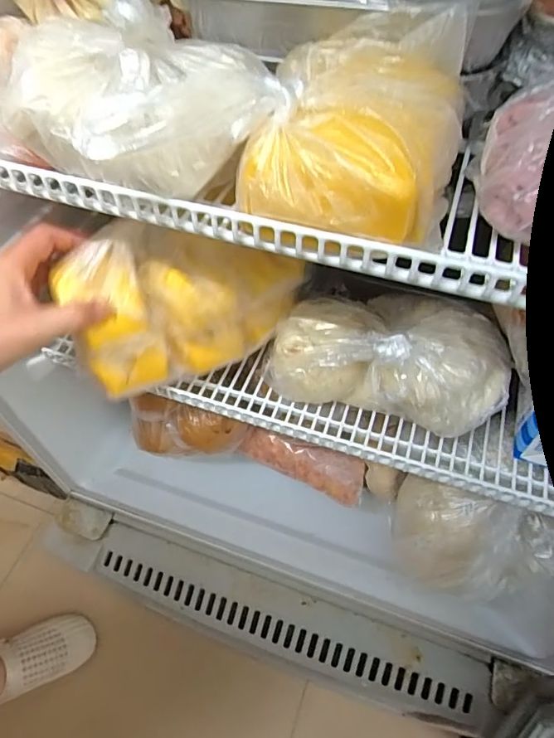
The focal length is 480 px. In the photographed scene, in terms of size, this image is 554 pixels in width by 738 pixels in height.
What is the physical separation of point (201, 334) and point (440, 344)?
185 millimetres

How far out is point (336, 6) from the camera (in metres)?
0.24

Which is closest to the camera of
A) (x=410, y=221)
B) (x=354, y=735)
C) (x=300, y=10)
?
(x=410, y=221)

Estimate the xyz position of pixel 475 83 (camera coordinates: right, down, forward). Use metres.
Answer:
(0.108, -0.156, 0.261)

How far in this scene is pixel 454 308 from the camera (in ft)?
1.16

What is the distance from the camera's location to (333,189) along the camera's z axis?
0.22 meters

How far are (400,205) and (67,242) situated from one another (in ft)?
0.85

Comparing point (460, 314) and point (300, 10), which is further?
point (460, 314)

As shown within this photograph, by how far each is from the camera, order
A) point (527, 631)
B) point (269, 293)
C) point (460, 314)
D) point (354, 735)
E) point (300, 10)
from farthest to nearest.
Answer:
point (354, 735) > point (527, 631) > point (269, 293) > point (460, 314) > point (300, 10)

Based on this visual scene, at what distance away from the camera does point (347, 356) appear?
0.37m

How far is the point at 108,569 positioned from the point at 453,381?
0.52 meters

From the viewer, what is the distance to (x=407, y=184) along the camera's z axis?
213 millimetres

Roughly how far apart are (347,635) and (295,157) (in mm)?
549

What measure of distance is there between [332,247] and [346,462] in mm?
352

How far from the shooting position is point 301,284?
42.4 cm

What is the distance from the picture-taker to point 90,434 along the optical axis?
649 mm

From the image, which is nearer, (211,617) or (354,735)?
(211,617)

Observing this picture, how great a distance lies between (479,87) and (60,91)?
22.0cm

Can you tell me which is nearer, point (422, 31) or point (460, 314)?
point (422, 31)

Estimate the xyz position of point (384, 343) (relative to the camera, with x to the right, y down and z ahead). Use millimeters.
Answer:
(75, -18, 336)

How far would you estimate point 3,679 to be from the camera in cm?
78.5

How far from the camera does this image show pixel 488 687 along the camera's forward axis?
0.53 m

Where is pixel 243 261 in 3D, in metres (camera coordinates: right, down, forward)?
(-0.028, -0.088, 0.395)
